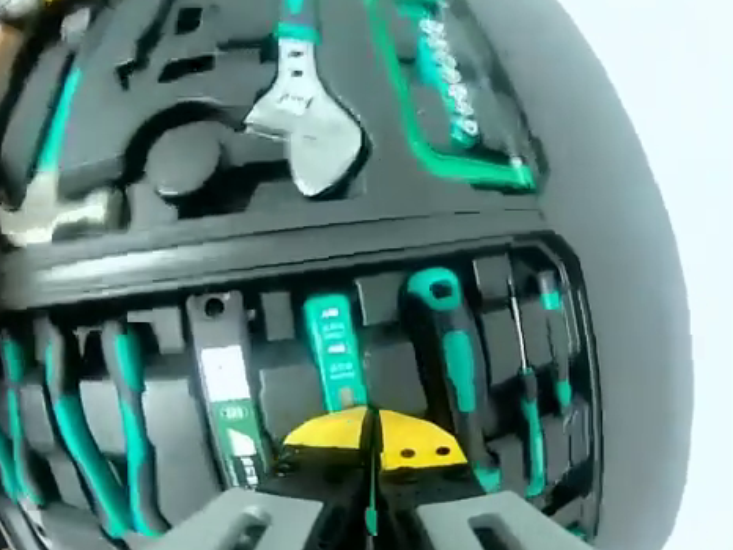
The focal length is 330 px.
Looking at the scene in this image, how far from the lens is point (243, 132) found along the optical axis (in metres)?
0.13

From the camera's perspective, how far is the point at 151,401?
0.10 meters

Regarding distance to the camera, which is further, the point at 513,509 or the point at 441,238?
the point at 441,238

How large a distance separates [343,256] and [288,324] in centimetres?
3.7

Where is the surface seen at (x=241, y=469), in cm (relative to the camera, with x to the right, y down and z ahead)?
(-4.8, 7.5, 10.5)

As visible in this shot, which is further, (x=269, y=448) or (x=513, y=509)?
(x=269, y=448)

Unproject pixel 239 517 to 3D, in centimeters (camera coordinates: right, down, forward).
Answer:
(-2.6, 5.0, 5.1)

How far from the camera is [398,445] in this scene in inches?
3.30

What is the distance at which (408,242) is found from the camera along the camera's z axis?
13.5cm

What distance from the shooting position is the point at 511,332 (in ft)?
0.47

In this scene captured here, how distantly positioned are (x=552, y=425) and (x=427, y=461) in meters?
0.10

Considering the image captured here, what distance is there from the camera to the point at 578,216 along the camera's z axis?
0.18 m

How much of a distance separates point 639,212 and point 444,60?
22.3 centimetres

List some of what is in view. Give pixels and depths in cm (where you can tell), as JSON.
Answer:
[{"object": "adjustable wrench", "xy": [304, 102], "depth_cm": 14.0}, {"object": "toolbox", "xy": [508, 220], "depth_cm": 15.0}, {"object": "hammer", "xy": [49, 206]}]

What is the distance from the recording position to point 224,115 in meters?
0.13

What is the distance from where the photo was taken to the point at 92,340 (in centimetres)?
11.2

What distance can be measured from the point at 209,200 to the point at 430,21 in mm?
186

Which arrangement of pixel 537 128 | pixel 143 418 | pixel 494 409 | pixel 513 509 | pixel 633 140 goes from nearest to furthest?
pixel 513 509, pixel 143 418, pixel 494 409, pixel 537 128, pixel 633 140
